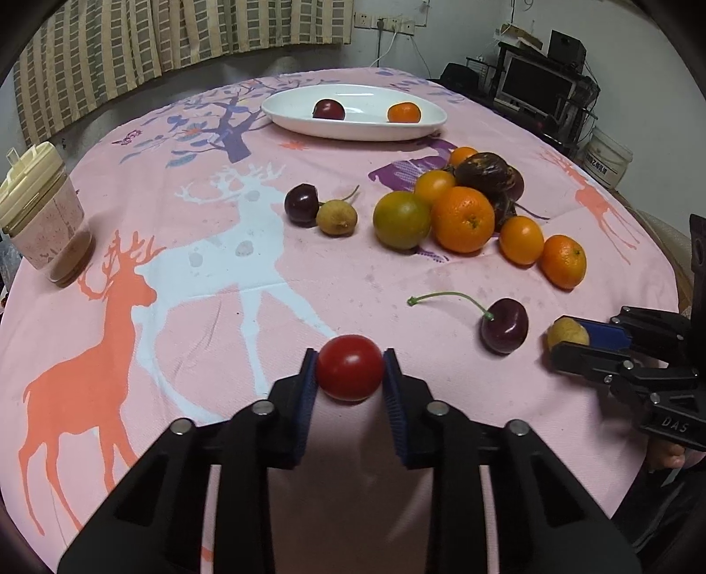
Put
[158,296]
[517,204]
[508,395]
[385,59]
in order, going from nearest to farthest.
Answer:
[508,395]
[158,296]
[517,204]
[385,59]

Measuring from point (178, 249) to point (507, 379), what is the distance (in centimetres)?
22.6

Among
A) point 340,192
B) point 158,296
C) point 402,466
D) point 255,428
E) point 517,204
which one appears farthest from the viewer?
point 517,204

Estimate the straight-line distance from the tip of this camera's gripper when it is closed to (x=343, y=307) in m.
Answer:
0.031

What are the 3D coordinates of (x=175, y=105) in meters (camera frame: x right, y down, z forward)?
(-0.420, -0.447, 0.439)

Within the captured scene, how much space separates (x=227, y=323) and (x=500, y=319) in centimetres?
14.5

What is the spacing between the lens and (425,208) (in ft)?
0.527

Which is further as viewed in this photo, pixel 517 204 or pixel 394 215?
pixel 517 204

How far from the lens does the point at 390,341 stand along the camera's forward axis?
0.137 meters

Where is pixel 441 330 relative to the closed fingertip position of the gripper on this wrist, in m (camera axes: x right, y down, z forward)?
(0.051, -0.013, 0.011)

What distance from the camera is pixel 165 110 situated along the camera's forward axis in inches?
16.73

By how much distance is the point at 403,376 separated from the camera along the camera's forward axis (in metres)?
0.097

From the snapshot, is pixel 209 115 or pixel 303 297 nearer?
pixel 303 297

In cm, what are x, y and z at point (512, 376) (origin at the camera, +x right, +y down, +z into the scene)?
(9.0, 4.7, 12.5)

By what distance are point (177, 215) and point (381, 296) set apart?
0.589 feet

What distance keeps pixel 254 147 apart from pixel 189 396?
0.264 meters

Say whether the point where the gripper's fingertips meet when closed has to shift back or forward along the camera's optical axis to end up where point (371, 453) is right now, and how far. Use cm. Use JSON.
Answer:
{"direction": "back", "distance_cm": 2.8}

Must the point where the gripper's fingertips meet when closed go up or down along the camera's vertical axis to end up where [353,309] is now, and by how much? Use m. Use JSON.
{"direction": "up", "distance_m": 0.025}

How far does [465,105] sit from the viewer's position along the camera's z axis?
1.457 feet

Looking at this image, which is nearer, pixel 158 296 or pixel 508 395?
pixel 508 395

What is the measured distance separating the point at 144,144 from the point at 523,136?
0.675 metres

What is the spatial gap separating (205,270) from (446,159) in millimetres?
273

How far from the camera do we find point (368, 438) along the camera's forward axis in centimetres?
10.7

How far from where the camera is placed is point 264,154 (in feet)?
0.822

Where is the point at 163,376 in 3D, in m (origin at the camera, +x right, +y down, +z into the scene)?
(-0.097, 0.045, 0.113)

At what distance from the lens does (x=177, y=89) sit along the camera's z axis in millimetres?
685

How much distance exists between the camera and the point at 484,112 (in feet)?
1.429
